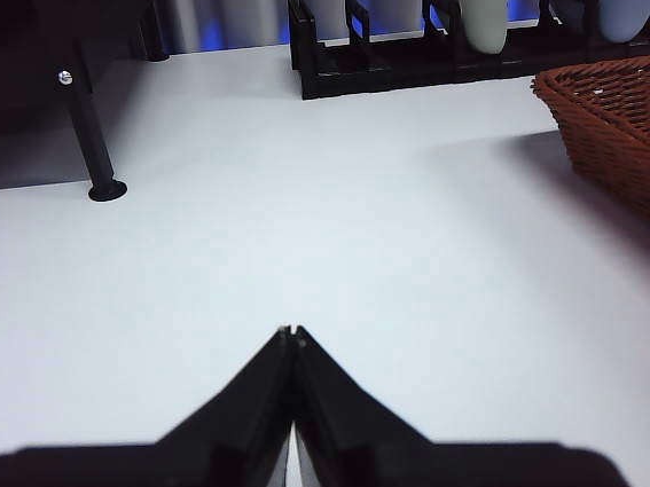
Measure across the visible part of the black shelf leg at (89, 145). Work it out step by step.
Real span ~ 8.4 cm
Edge pixels: (68, 92), (111, 199)
Apparent span = sqrt((111 - 68)**2 + (199 - 92)**2) = 115 px
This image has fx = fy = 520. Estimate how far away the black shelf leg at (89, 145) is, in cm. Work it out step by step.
Depth = focal length * real span / apparent span = 520 * 8.4 / 115 = 38.0 cm
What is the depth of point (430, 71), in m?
0.549
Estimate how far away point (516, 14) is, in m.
0.768
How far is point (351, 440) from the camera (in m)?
0.078
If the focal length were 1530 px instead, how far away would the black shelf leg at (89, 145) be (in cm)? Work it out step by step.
Depth = focal length * real span / apparent span = 1530 * 8.4 / 115 = 111.8 cm
